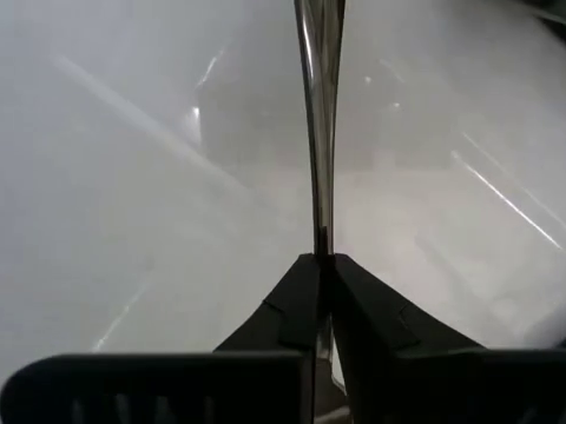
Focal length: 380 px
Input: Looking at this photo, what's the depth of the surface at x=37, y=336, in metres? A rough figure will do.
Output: 0.21 metres.
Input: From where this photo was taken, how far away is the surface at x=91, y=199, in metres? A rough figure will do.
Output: 0.18 metres.
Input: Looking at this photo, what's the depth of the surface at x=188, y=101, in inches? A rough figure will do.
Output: 6 inches.
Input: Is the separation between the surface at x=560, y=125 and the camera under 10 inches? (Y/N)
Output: Y.
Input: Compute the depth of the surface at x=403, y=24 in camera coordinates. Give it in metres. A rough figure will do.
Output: 0.14 metres.
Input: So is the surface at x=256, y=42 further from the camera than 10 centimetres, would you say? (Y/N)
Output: Y.
